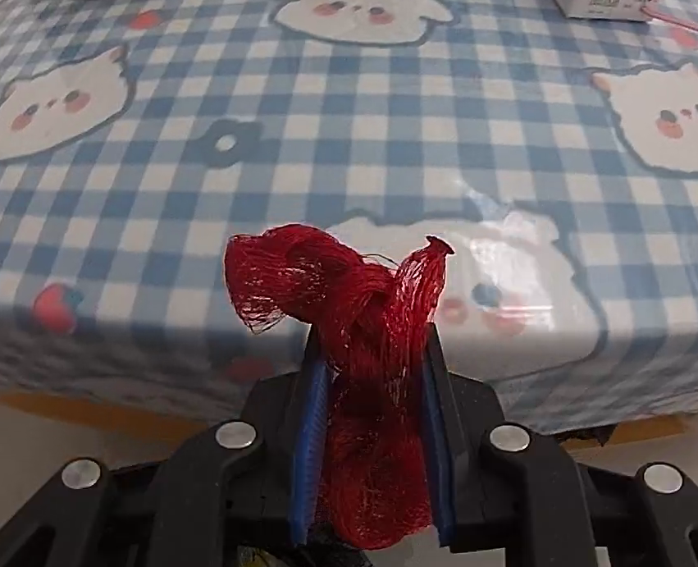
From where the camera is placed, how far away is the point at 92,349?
0.18 m

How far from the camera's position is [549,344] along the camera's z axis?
0.16 metres

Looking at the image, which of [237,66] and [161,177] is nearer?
[161,177]

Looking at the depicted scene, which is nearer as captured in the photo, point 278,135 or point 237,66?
point 278,135

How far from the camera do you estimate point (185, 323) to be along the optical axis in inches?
6.66

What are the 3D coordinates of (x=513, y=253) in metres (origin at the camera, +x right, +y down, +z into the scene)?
(0.059, -0.010, 0.175)

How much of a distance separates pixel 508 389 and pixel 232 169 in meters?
0.14

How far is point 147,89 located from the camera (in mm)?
231

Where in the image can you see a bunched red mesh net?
[365,337]

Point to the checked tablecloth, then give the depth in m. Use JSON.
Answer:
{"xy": [365, 75], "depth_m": 0.224}

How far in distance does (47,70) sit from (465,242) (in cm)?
26.4

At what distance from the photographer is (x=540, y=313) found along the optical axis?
0.534 ft

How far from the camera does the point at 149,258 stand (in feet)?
0.60

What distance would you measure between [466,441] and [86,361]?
0.569 ft

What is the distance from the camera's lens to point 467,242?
0.18 metres

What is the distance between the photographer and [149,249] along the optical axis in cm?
18.4

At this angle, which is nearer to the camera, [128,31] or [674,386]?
[674,386]

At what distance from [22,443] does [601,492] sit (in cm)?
76.9

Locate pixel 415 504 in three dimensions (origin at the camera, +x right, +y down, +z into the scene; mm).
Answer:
(15, 52, 109)
